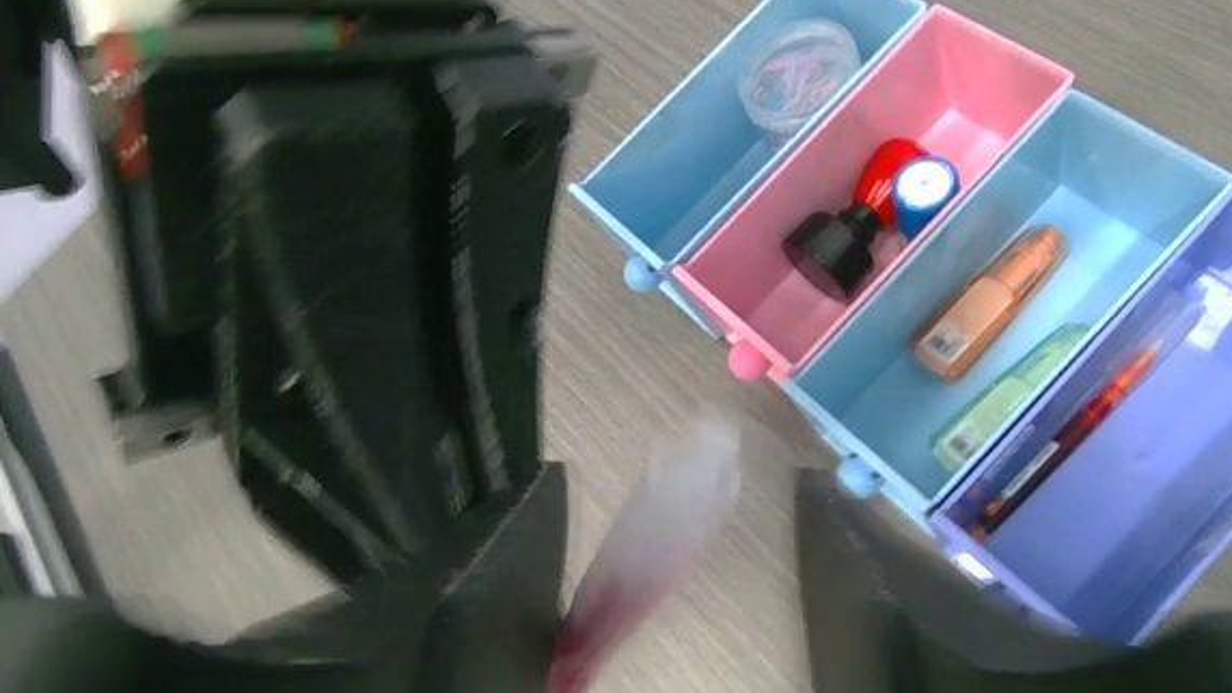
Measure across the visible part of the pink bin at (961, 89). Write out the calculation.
Real span ≈ 17.0 cm
Edge pixels: (726, 330), (1009, 42)
Span in pixels = √((1009 - 726)² + (330 - 42)²) = 404 px
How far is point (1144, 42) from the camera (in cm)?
40.8
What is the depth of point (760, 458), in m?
0.40
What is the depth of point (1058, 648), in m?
0.07
